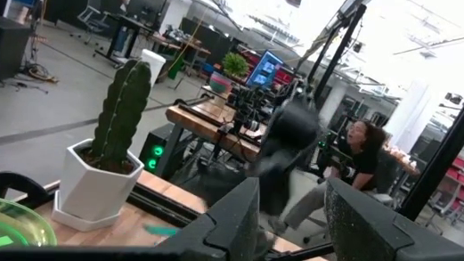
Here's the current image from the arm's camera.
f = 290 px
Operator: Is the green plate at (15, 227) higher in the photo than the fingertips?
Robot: nope
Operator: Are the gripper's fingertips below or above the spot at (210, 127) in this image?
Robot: below
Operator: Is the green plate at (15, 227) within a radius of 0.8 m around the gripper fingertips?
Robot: yep
